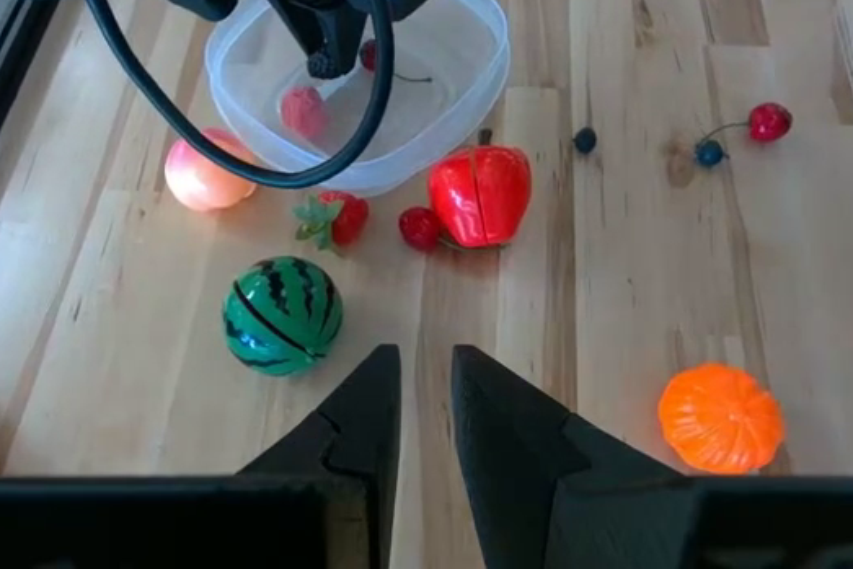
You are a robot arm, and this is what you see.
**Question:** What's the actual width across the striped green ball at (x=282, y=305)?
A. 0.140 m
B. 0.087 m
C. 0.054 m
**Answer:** C

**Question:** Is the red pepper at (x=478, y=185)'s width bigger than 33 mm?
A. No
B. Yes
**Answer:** B

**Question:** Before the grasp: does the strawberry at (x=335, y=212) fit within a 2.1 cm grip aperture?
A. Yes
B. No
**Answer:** B

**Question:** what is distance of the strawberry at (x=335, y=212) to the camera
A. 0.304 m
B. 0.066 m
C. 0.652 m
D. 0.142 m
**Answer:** A

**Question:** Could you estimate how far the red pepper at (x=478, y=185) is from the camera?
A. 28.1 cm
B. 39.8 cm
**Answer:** A

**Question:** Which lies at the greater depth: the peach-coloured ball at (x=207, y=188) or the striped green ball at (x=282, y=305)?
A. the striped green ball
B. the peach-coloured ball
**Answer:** B

